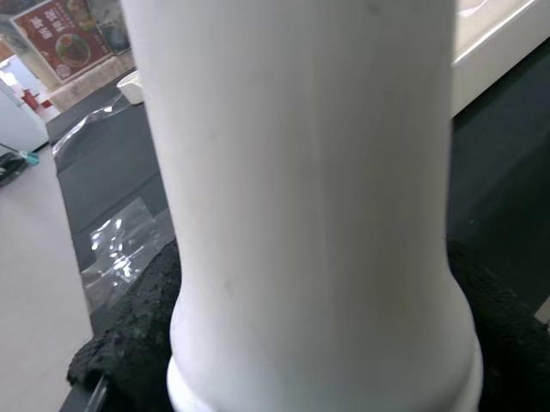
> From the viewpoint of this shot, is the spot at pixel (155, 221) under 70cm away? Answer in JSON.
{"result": true}
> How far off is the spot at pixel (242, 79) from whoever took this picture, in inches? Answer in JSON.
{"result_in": 2}
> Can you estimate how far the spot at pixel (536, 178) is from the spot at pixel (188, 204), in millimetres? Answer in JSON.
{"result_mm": 224}
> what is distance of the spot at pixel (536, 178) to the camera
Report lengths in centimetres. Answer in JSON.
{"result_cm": 21}
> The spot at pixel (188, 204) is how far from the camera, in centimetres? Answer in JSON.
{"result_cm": 7}
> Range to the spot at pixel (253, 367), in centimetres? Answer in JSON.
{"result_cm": 6}
